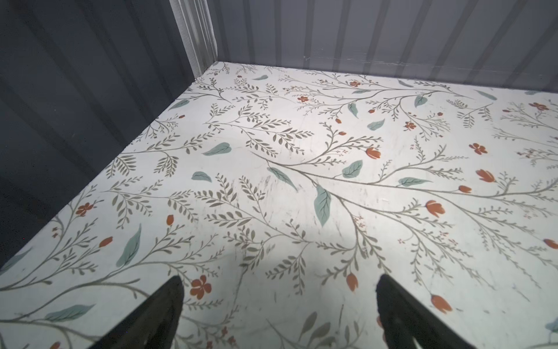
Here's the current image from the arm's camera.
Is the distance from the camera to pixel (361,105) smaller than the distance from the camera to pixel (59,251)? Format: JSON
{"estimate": false}
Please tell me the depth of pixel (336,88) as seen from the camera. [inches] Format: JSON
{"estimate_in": 12.0}
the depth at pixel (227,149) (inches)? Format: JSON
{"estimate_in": 8.8}
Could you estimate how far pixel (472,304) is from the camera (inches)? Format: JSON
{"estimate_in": 5.0}
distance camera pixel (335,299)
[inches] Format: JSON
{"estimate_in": 5.2}
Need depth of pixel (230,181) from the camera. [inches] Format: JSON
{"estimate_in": 7.7}
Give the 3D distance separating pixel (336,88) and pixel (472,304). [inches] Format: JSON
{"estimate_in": 10.7}
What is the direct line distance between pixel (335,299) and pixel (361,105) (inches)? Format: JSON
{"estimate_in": 9.2}
